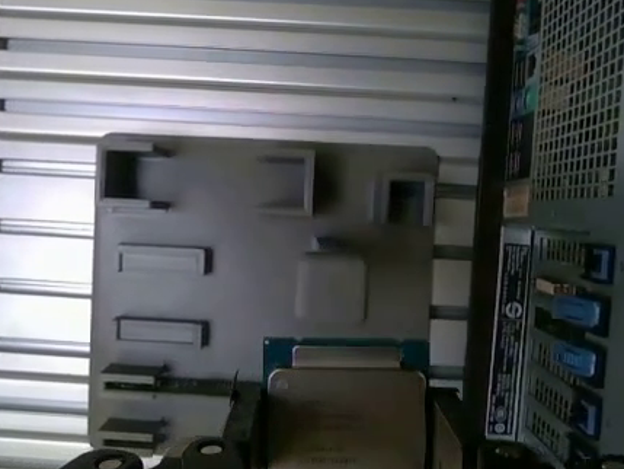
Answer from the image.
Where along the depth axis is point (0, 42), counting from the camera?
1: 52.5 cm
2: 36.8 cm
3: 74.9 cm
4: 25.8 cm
2
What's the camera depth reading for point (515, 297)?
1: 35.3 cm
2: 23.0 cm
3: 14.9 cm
1
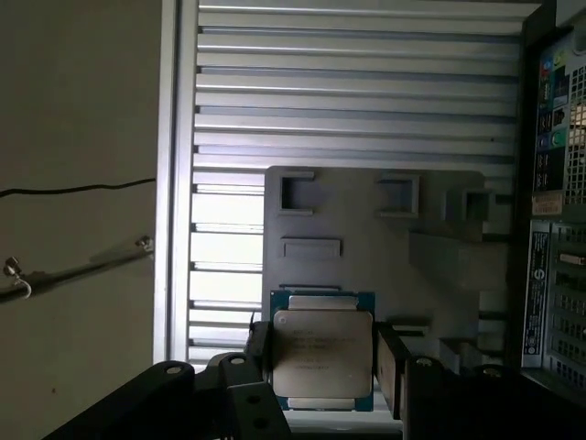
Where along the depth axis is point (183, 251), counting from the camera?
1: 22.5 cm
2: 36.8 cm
2
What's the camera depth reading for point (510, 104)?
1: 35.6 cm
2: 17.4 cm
1
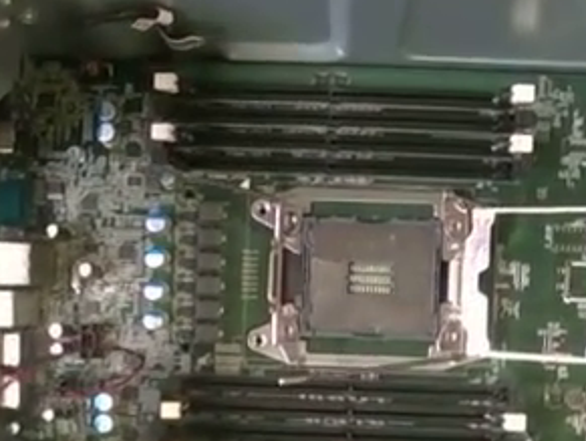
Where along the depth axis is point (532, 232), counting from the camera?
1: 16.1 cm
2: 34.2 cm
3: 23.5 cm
2
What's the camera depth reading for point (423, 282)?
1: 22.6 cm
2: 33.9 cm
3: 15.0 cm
2
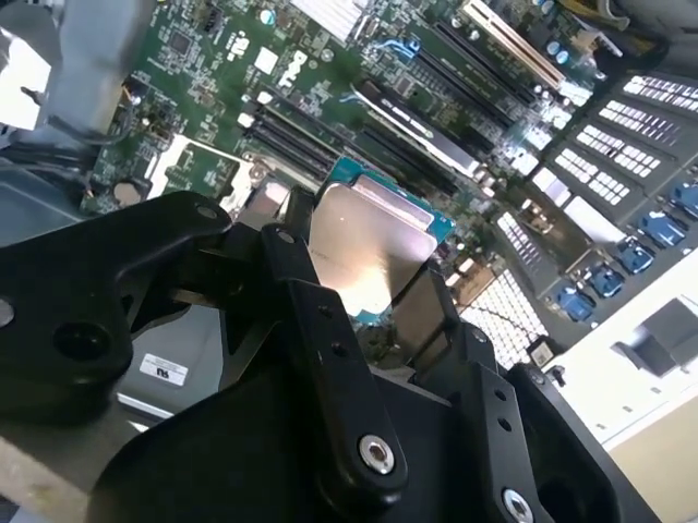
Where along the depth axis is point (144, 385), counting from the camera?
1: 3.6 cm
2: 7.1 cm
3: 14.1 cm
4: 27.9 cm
4
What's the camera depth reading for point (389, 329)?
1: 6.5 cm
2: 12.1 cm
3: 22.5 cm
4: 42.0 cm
4
